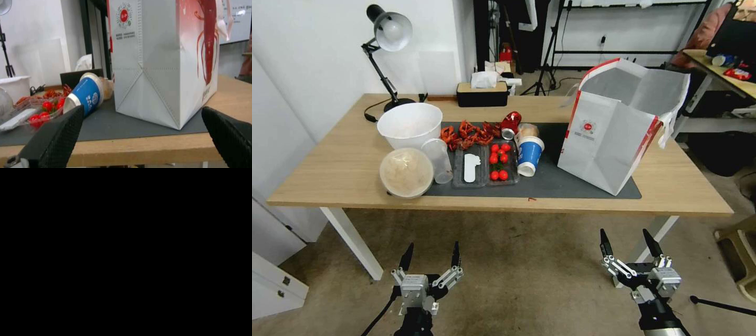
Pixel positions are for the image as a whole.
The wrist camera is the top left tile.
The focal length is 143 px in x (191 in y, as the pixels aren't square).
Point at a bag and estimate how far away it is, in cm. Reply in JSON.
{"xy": [165, 61], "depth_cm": 26.5}
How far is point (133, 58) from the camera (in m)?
0.323
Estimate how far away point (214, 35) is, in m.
0.339
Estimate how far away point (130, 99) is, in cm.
35.1
